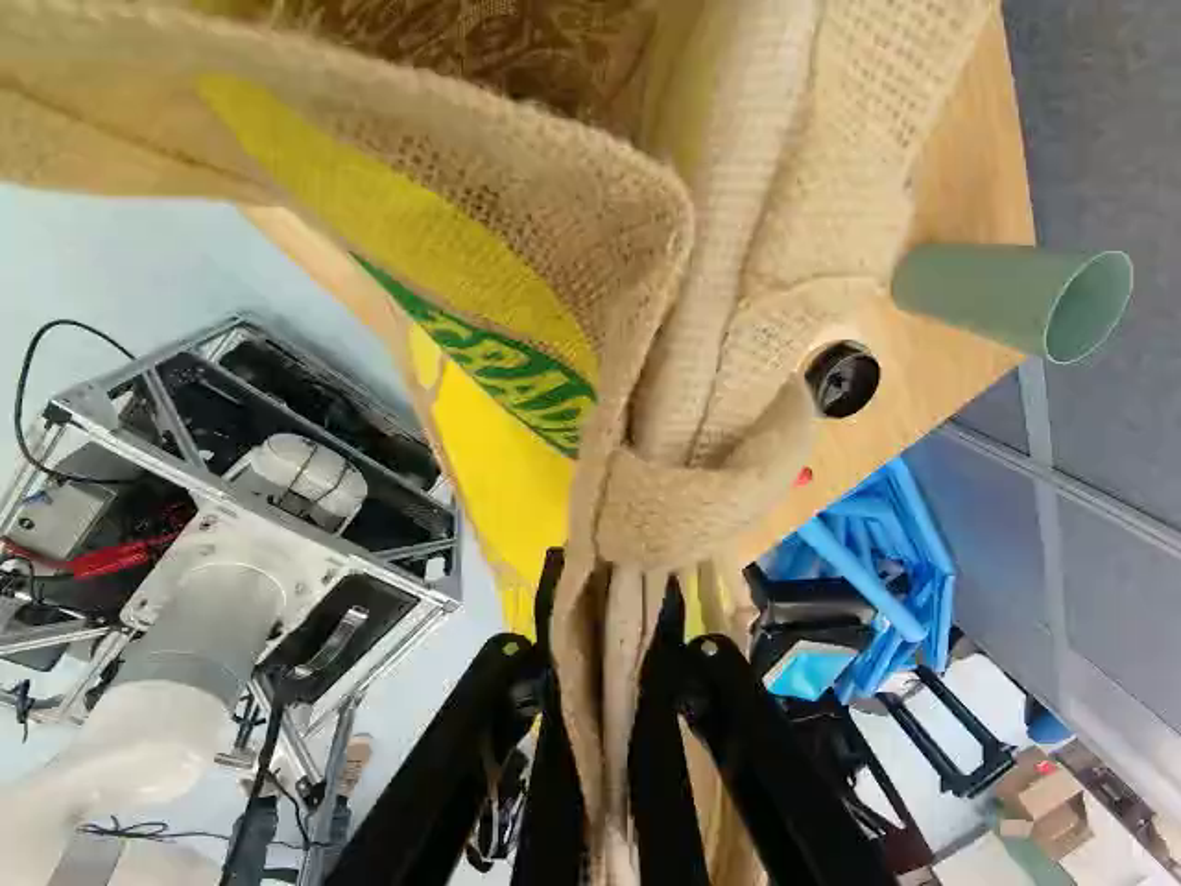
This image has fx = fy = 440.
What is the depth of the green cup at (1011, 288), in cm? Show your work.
Real size ≈ 8.2 cm
Edges: (1008, 346), (1015, 246)
Size in pixels = √((1015 - 1008)² + (346 - 246)²) = 100 px
Distance from the camera = focal length × real size / size in pixels = 440 × 8.2 / 100 = 36.1 cm
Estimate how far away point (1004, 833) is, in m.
4.12
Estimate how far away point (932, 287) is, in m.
0.42
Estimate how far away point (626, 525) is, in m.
0.11
